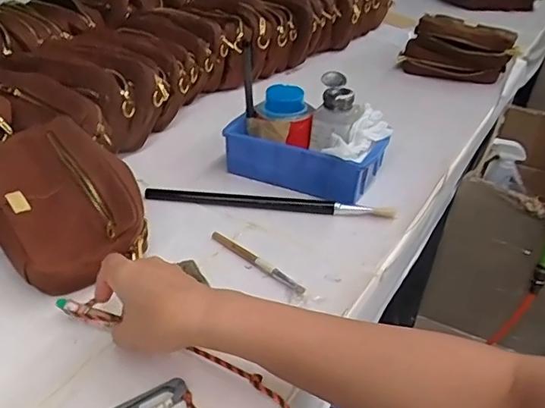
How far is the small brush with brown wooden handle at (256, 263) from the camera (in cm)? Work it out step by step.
Opposite edges: (212, 233), (305, 292)
True size parallel to the image plane ≈ 11.3 cm
Apparent size = √((305 − 212)² + (292 − 233)²) = 110 px
Focal length ≈ 530 px
Depth = focal length × true size / apparent size = 530 × 11.3 / 110 = 54.4 cm
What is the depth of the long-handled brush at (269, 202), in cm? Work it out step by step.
Opposite edges: (144, 193), (395, 213)
True size parallel to the image plane ≈ 30.0 cm
Apparent size = √((395 − 144)² + (213 − 193)²) = 252 px
Depth = focal length × true size / apparent size = 530 × 30.0 / 252 = 63.1 cm
